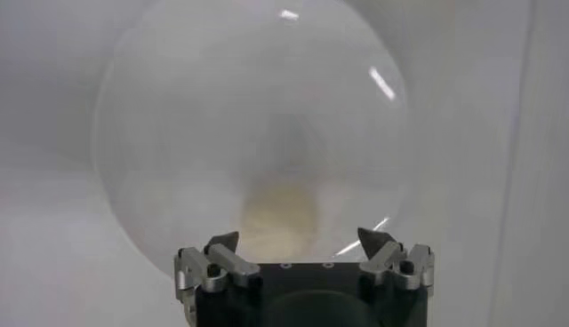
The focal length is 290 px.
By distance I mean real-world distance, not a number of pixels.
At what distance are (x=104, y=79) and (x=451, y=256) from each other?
17.45 inches

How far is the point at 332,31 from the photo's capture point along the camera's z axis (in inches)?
11.58

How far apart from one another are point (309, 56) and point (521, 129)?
0.325 meters

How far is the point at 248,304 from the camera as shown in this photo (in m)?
0.136

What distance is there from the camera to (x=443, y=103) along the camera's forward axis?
366 mm

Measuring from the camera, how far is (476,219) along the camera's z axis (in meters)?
0.398

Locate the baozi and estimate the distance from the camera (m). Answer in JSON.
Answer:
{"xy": [278, 215], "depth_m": 0.310}

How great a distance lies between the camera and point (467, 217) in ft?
1.290

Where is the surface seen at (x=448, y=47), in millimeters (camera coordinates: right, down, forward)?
(202, -151, 362)

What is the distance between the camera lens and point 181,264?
0.175 meters

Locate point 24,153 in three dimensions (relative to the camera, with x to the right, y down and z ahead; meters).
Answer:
(-0.222, -0.013, 0.245)

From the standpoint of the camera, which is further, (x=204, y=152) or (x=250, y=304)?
(x=204, y=152)

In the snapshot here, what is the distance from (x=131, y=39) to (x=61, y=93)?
0.079 meters

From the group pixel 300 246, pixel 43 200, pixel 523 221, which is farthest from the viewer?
pixel 523 221

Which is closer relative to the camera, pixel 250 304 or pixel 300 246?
pixel 250 304

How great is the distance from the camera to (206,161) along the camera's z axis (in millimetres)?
284

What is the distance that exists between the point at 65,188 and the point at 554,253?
590 mm

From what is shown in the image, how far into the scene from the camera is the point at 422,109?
358 millimetres
